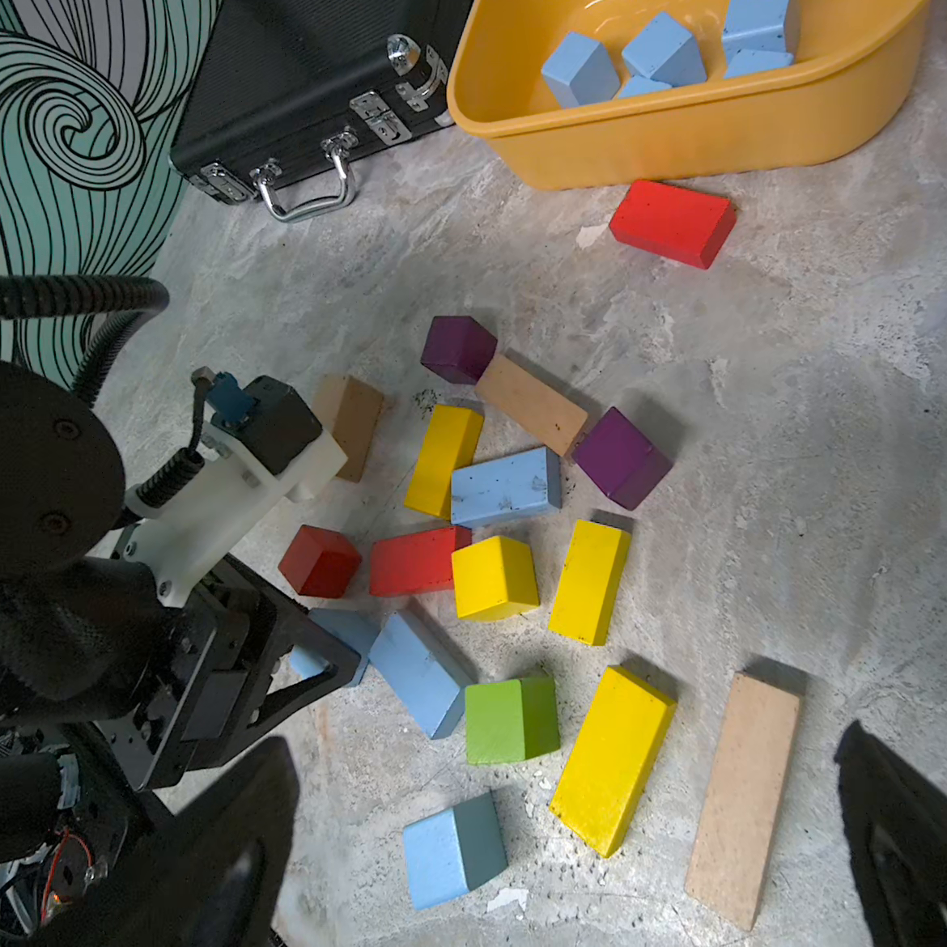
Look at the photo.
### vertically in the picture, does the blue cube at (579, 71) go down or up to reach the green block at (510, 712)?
down

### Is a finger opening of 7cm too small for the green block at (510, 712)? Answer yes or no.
no

